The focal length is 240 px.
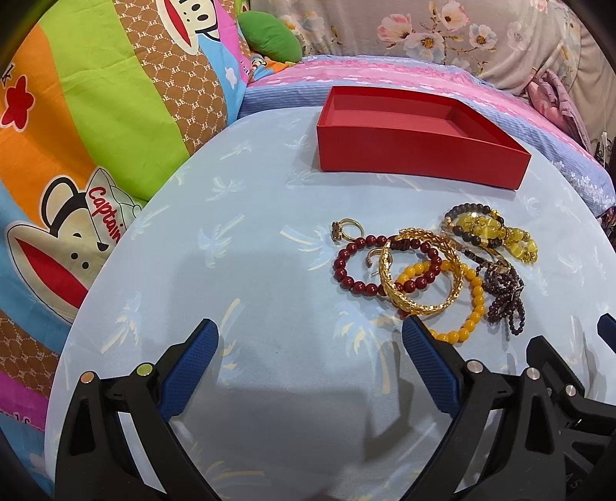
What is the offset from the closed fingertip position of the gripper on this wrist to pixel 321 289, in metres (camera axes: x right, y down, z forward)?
(0.009, -0.011, 0.013)

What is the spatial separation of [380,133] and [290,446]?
0.766 ft

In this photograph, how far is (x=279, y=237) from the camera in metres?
0.176

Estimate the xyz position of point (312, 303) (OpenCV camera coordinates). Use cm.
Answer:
(0.2, 3.2, 13.8)

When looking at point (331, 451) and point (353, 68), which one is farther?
point (353, 68)

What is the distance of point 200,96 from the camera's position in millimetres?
307

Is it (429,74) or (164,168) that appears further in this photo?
(429,74)

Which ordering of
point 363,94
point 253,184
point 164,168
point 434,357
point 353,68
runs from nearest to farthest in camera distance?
point 434,357 < point 253,184 < point 164,168 < point 363,94 < point 353,68

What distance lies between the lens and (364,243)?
0.159 metres

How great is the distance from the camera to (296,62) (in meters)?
0.768

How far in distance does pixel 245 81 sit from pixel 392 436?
65.1cm

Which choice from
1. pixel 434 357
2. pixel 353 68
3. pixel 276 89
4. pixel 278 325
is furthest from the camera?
pixel 353 68

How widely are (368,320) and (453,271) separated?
6.7 centimetres

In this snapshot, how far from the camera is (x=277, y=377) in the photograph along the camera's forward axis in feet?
0.362

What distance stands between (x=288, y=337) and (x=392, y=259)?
0.274 ft

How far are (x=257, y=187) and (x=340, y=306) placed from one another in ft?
0.480

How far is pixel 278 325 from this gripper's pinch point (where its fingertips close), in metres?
0.019

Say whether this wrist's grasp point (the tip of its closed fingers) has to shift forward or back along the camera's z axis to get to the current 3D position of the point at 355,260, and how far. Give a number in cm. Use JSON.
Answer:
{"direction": "forward", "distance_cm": 2.5}

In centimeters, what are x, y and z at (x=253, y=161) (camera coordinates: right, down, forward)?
(-6.5, -10.6, 26.3)

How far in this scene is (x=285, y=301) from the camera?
0.141 metres

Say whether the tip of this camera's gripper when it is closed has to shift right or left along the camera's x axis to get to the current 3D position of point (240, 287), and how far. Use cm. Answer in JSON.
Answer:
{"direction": "left", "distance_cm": 4.4}

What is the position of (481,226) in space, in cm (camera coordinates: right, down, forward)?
(13.6, -1.9, 14.9)

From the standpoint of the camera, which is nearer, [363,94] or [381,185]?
[381,185]

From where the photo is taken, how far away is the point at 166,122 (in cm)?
26.1

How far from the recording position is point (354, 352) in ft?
0.381

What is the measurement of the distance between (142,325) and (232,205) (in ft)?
0.427

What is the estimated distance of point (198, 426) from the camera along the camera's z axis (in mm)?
91
